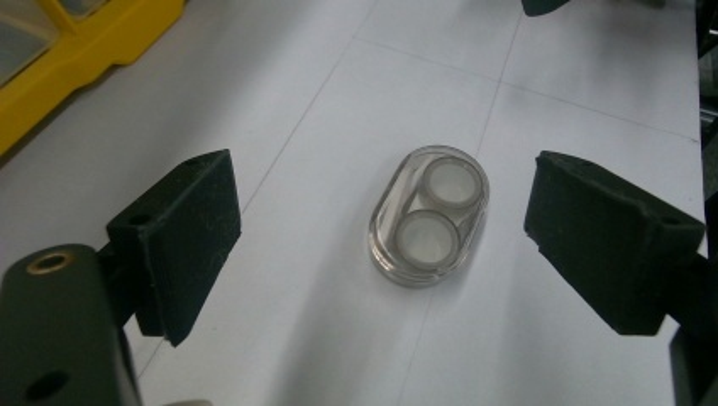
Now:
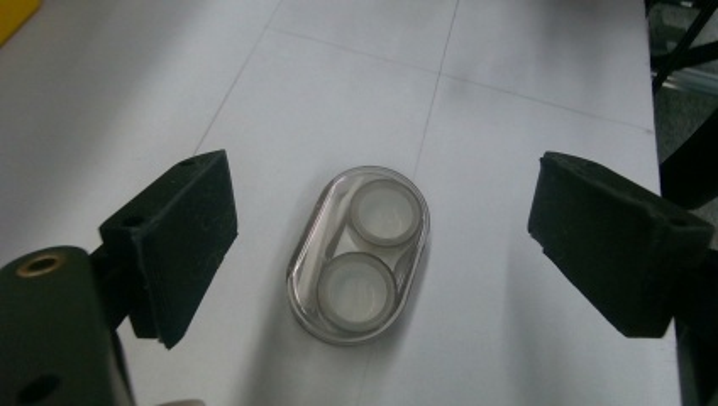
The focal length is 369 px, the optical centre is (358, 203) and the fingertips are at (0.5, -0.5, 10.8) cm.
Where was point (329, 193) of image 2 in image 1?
[405, 165]
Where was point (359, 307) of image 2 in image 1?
[428, 251]
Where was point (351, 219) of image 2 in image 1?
[423, 185]
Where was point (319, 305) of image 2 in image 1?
[396, 245]
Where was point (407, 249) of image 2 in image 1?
[470, 213]
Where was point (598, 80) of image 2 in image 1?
[649, 94]
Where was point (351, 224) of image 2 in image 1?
[423, 189]
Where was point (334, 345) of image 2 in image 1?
[403, 286]
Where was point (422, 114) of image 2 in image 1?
[484, 112]
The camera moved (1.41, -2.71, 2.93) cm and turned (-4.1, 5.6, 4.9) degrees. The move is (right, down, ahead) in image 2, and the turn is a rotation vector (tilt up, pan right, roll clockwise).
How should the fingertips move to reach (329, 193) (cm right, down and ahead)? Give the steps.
Same point in image 1: (405, 165)
Lens distortion: small
Without the rotation = (405, 165) rotated by (4.1, -5.6, -4.9) degrees = (364, 136)
Disparity in y = 136 - 193 = -57 px
Pixels from centre = 136 - 203 = -67 px
Depth = (focal length * move down - pixels from centre * move ahead) / disparity = (369 * (-2.71) - (-67) * 2.93) / (-57) = (-999.99 - (-196.31)) / (-57) = -803.68 / (-57) = 14.1 cm
Right of the camera = (x - centre x) * depth / focal length = (329 - 358) * 14.1 / 369 = -1.1 cm
Down from the camera = (y - centre y) * depth / focal length = (193 - 203) * 14.1 / 369 = -0.4 cm
Offset = (right, down, depth) - fingertips = (-1.1, -0.4, 14.1) - (0.5, -0.5, 10.8) = (-1.6, 0.1, 3.3) cm
Would the fingertips close on that exact spot? no
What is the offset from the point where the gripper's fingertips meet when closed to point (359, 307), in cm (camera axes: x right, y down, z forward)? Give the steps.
Same point in image 1: (428, 251)
Lens distortion: small
Without the rotation = (428, 251) rotated by (4.1, -5.6, -4.9) degrees = (394, 219)
Disparity in y = 219 - 307 = -88 px
Pixels from centre = 219 - 203 = 16 px
Depth = (focal length * move down - pixels from centre * move ahead) / disparity = (369 * (-2.71) - 16 * 2.93) / (-88) = (-999.99 - 46.88) / (-88) = -1046.87 / (-88) = 11.9 cm
Right of the camera = (x - centre x) * depth / focal length = (359 - 358) * 11.9 / 369 = 0.0 cm
Down from the camera = (y - centre y) * depth / focal length = (307 - 203) * 11.9 / 369 = 3.4 cm
Offset = (right, down, depth) - fingertips = (0.0, 3.4, 11.9) - (0.5, -0.5, 10.8) = (-0.5, 3.9, 1.1) cm
Would the fingertips close on that exact spot? no
